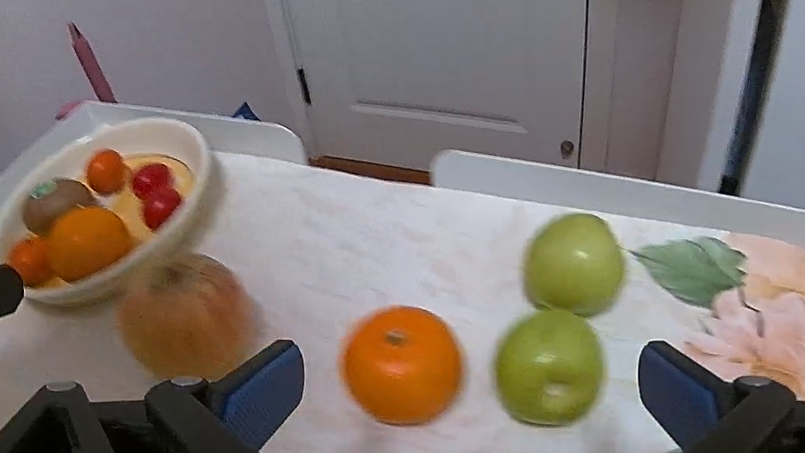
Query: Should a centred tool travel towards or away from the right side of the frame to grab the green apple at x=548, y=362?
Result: towards
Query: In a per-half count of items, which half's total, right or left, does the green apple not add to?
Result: left
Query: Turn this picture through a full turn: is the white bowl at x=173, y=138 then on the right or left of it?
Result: left
